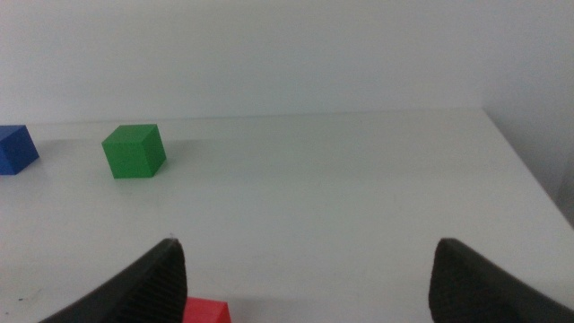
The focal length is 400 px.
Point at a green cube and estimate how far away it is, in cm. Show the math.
Position in the image: (132, 146)
Edges: (105, 152), (163, 150)
Size in pixels = √((163 - 105)² + (152 - 150)²) = 58 px
True size ≈ 7.2 cm
Depth = focal length · true size / size in pixels = 400 · 7.2 / 58 = 49.7 cm
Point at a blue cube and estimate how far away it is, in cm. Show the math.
Position in the image: (19, 153)
Edges: (19, 126), (19, 171)
Size in pixels = 171 - 126 = 45 px
True size ≈ 6.2 cm
Depth = focal length · true size / size in pixels = 400 · 6.2 / 45 = 55.1 cm
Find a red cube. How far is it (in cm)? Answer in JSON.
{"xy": [206, 310], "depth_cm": 24.6}
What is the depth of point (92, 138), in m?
0.630
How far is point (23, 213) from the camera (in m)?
0.457
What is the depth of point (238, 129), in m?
0.623
